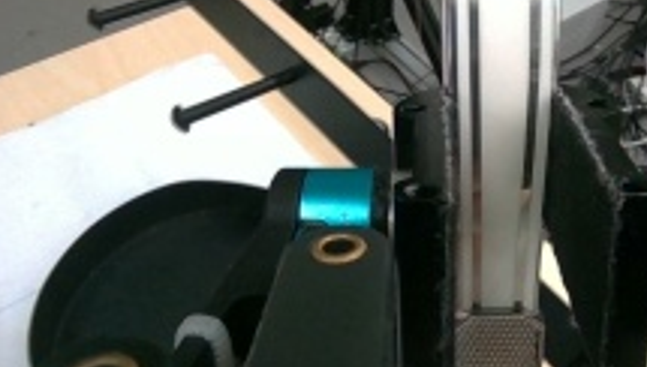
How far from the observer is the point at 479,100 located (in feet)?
0.297

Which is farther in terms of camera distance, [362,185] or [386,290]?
[362,185]

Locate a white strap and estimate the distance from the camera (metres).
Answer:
[504,61], 0.089 metres

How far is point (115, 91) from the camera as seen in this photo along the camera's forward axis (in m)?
0.499

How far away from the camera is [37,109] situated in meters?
0.516

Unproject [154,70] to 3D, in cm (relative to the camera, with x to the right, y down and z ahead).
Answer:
(-12.4, -8.6, 51.2)

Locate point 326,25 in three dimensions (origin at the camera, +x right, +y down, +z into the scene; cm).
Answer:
(1.0, -37.6, 155.1)

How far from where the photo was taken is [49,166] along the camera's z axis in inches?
17.91

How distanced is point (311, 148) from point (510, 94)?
0.364 m

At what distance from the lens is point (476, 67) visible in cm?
8.9

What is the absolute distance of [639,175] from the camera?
7.4 cm

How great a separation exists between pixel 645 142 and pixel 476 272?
1.305 meters

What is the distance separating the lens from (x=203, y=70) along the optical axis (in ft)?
1.674

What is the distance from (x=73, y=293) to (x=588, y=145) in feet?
1.148

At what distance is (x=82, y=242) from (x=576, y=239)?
0.335 metres

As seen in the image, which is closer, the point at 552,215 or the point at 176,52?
the point at 552,215

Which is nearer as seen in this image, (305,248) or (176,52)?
(305,248)

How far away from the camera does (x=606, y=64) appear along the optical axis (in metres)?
1.397
